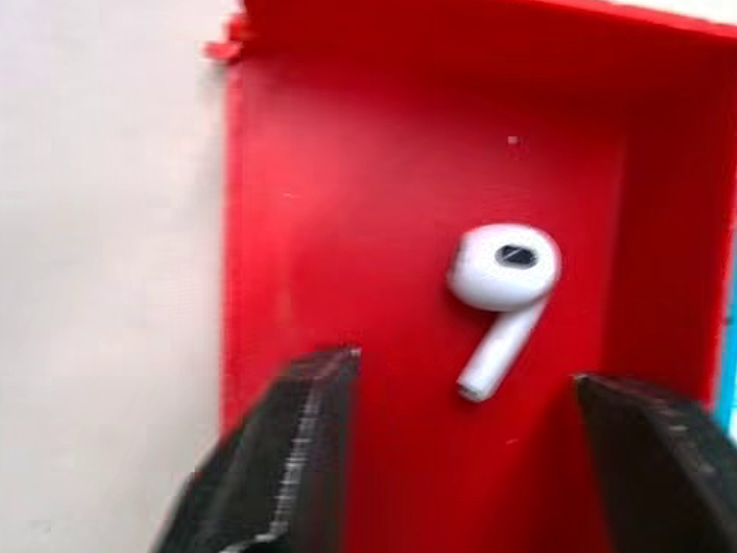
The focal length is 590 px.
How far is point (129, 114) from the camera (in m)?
0.096
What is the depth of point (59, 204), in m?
0.096
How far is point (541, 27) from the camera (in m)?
0.082
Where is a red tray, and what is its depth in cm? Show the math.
Position in the image: (399, 120)
Edges: (225, 289), (717, 349)
Size in the image = sqrt((717 - 225)**2 + (349 - 289)**2) = 496 px
True size ~ 7.8 cm
Distance = focal length * true size / size in the image = 590 * 7.8 / 496 = 9.3 cm
